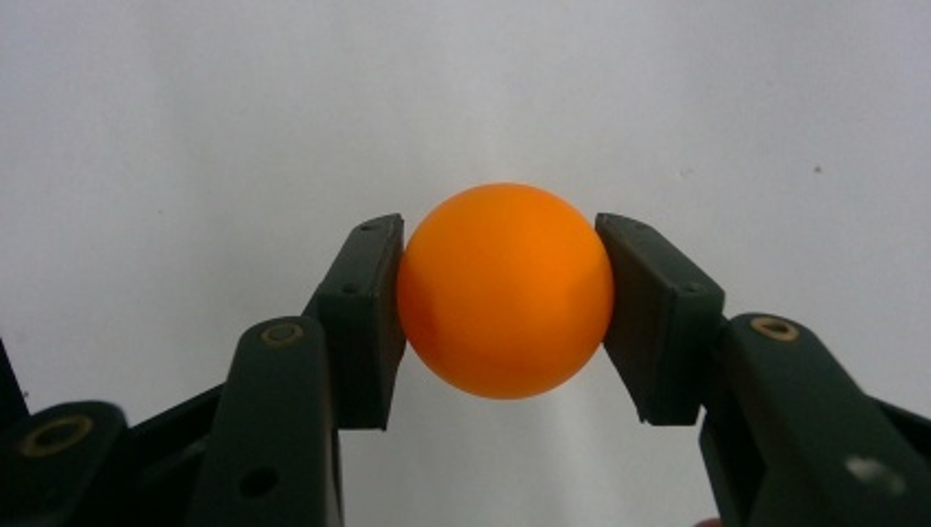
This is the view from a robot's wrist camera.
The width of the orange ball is 0.042 m.
